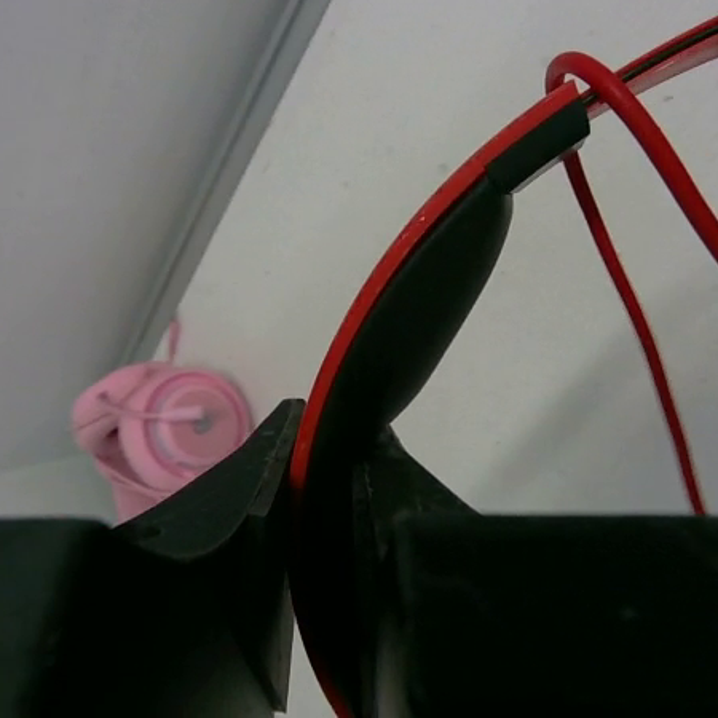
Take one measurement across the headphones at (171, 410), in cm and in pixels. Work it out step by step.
Physical size ≈ 13.4 cm
Opposite edges: (99, 466), (218, 375)
Apparent size = √((218 - 99)² + (466 - 375)²) = 150 px
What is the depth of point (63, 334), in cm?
63.1
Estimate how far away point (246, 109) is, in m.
0.551
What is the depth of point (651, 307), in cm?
35.0
